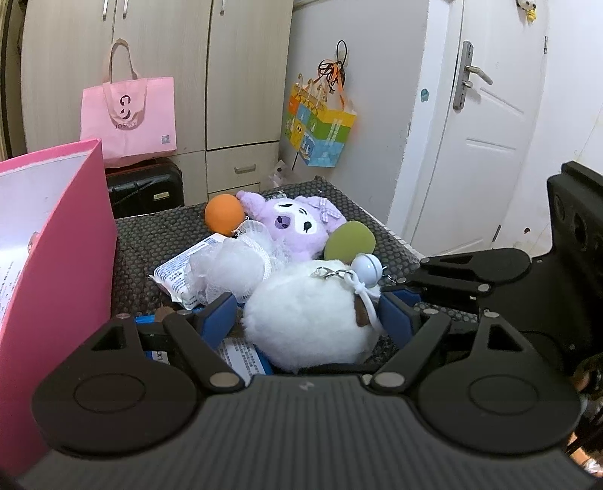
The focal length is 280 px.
measured depth of the white packet @ 177,274:
20.2 centimetres
depth of the blue packet @ 240,350:
15.2 centimetres
camera-to-tall pink box @ 76,245 distance:
12.6 centimetres
distance camera to the black mat @ 151,240:
27.1 centimetres
